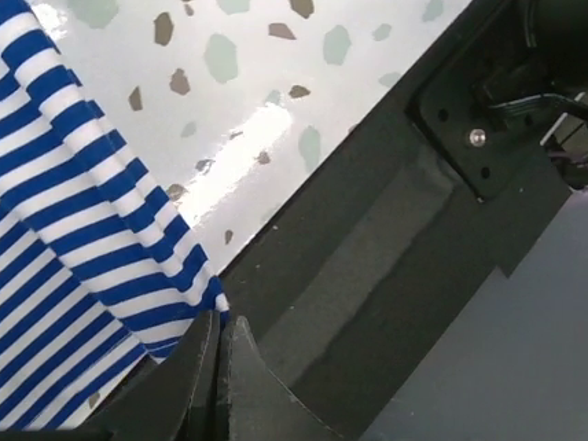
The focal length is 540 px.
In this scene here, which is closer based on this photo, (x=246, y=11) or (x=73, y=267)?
(x=73, y=267)

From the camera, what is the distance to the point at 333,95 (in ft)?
0.858

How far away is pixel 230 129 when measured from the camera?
240 millimetres

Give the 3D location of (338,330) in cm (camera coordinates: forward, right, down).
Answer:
(26.3, 2.1, 5.4)

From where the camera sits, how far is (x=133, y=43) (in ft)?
0.723

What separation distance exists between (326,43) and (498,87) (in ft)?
0.305

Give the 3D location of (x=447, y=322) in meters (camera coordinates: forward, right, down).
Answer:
(0.289, 0.081, 0.054)

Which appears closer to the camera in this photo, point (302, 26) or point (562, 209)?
point (302, 26)

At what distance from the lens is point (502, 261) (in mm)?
303

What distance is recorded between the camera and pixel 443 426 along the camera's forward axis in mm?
292

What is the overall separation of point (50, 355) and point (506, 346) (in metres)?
0.240

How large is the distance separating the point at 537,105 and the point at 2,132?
0.256 meters

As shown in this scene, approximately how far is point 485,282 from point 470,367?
47 millimetres

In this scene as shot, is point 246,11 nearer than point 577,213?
Yes

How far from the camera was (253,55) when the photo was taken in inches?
9.57

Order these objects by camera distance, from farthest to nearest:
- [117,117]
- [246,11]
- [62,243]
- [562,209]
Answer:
[562,209] → [246,11] → [117,117] → [62,243]

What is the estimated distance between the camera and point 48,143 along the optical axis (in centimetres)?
18.8

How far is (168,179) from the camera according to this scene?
0.229m

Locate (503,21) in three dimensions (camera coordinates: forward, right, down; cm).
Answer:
(28.7, 10.8, -10.3)

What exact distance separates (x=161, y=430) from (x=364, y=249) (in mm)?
203

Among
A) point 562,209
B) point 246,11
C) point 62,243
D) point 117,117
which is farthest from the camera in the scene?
point 562,209

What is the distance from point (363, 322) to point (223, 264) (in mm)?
78

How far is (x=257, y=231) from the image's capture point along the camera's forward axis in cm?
24.8
